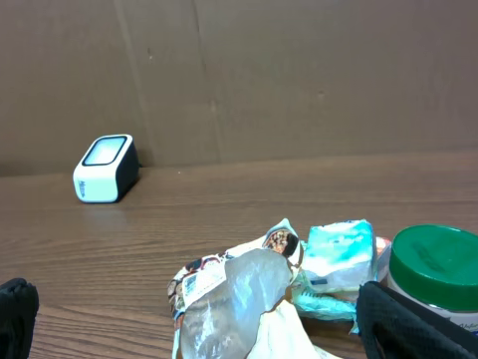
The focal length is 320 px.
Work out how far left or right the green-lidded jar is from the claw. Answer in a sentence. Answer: The TCP must translate sideways to align with the green-lidded jar, by 6.4 inches right.
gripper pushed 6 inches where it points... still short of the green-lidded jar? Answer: No
